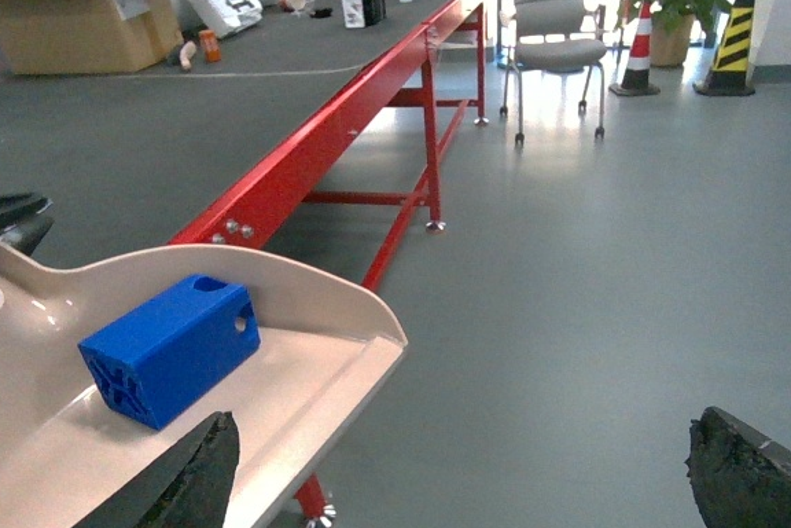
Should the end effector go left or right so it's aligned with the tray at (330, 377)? Confirmed: left.
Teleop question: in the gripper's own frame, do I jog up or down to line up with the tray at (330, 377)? It's down in the gripper's frame.
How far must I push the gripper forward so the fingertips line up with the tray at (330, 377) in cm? About 17.5 cm along the axis.
